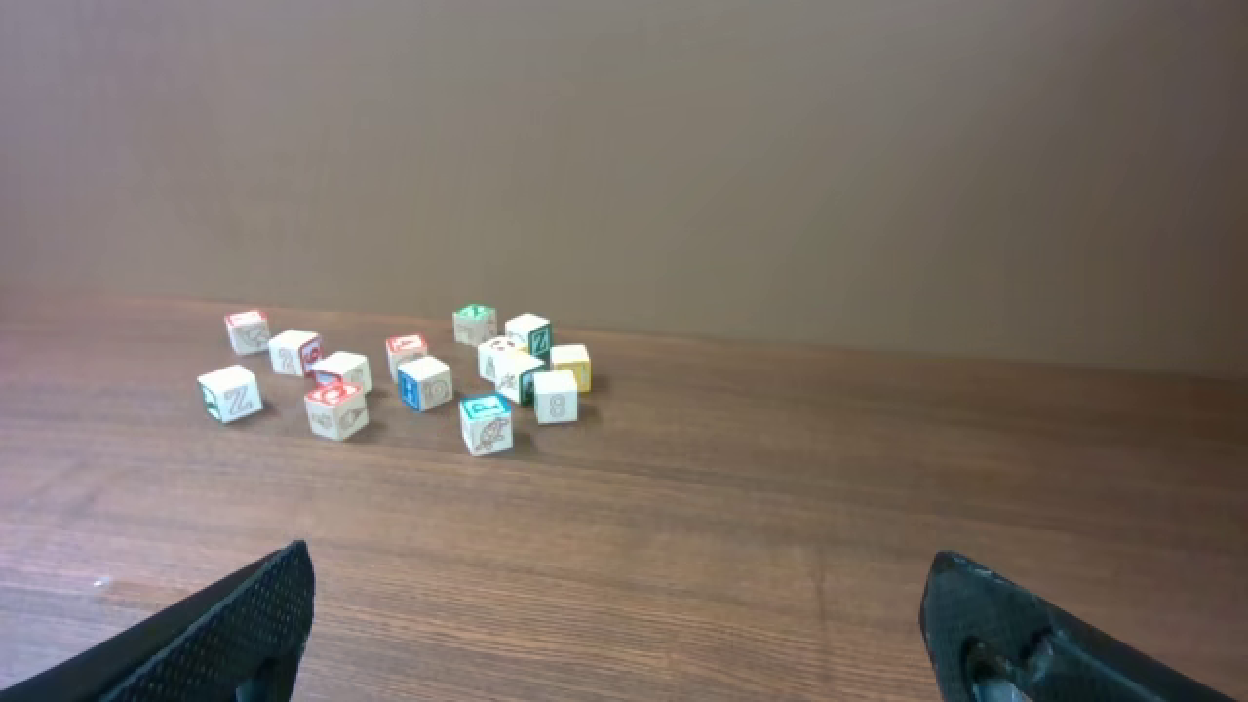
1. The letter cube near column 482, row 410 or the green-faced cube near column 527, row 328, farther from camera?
the green-faced cube
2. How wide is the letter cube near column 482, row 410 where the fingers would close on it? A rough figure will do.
0.03 metres
